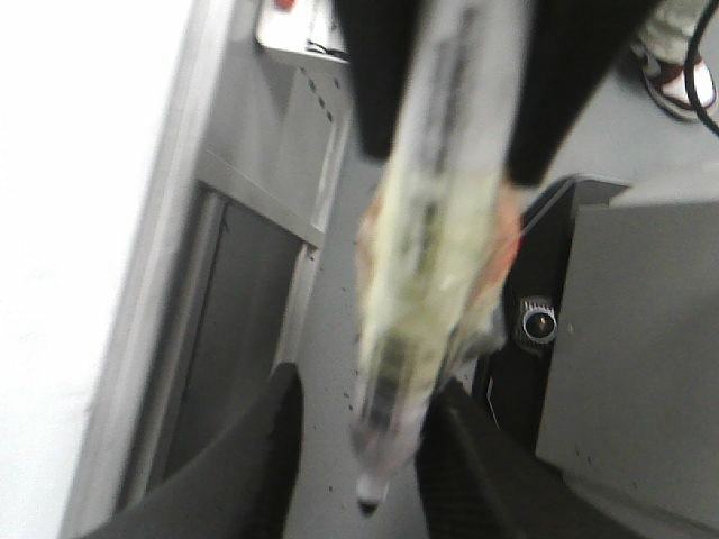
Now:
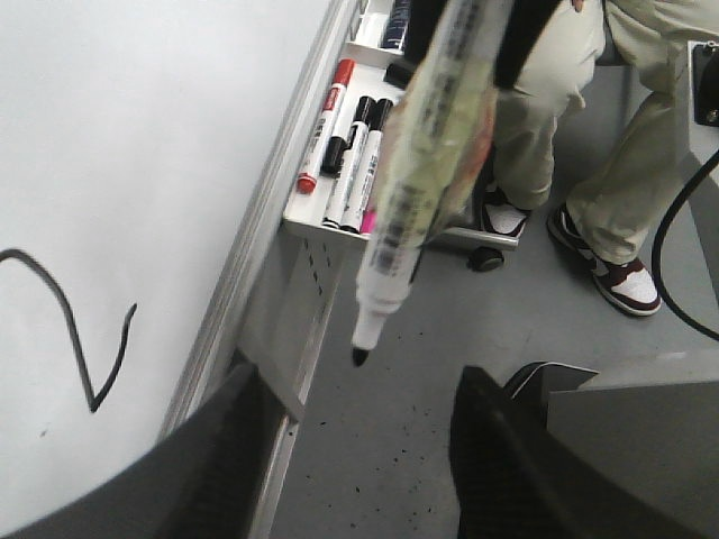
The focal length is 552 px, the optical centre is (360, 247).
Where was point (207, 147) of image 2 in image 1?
out of view
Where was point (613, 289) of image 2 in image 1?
[665, 91]
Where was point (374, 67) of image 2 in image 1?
out of view
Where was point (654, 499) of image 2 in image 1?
[666, 311]
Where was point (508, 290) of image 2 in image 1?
hidden
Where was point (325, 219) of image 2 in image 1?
[308, 42]
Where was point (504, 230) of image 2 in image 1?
hidden
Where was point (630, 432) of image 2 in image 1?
[652, 248]
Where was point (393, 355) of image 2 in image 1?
hidden
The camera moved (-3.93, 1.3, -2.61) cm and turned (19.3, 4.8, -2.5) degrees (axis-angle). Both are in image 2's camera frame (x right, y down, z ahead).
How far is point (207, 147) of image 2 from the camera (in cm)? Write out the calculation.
Match in image 1: out of view, so can't triangulate
Depth by eye ≈ 26.1 cm
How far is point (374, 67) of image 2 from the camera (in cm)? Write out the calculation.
Match in image 1: out of view, so can't triangulate
Depth by eye ≈ 53.8 cm
